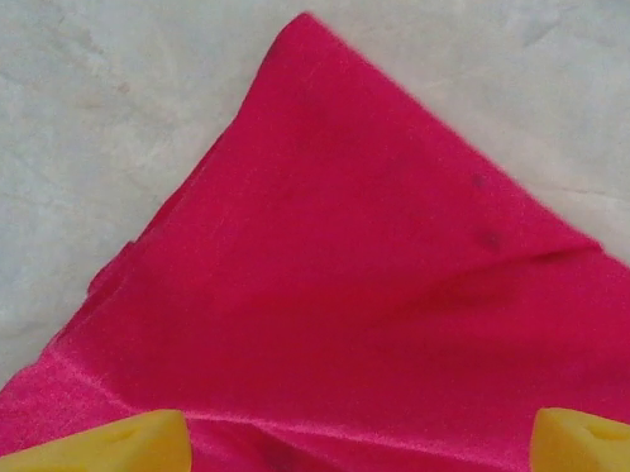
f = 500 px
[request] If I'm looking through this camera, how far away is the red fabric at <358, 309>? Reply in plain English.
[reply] It's 16.7 cm away.
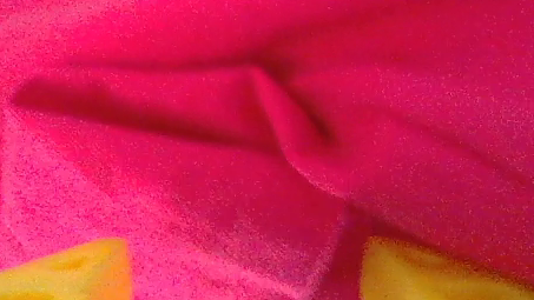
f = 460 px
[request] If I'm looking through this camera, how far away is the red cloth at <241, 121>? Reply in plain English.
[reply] It's 11.0 cm away.
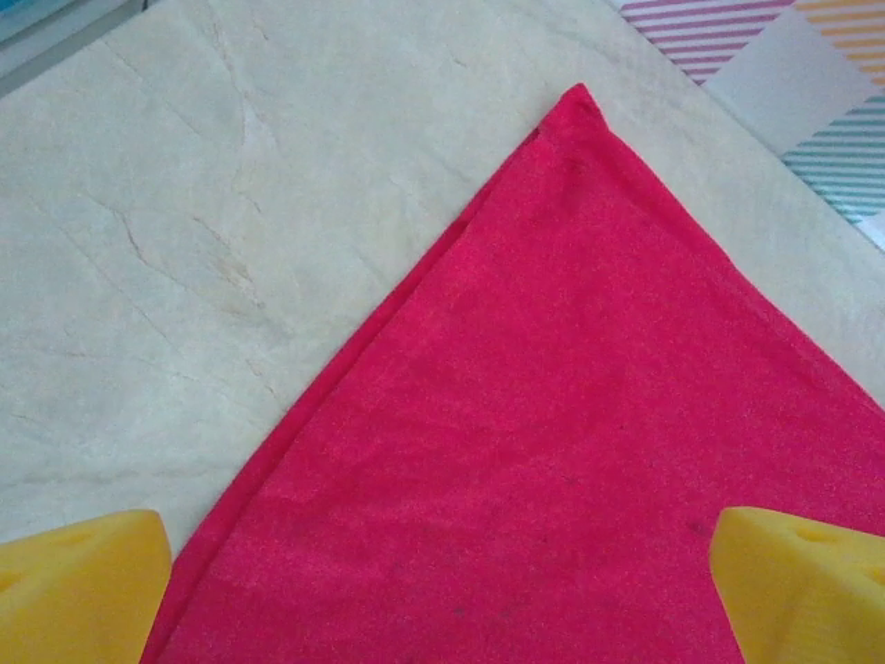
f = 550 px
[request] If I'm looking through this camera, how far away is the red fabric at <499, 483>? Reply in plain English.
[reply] It's 26.6 cm away.
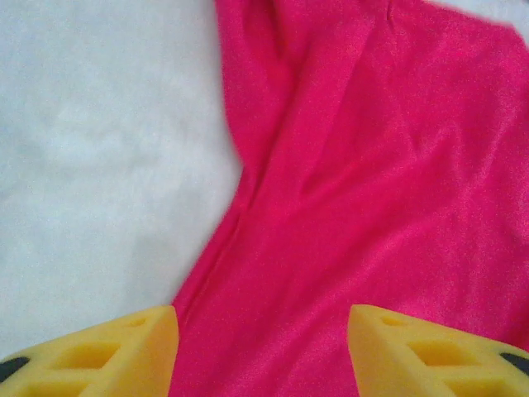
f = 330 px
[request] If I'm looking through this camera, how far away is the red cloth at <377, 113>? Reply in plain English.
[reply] It's 23.0 cm away.
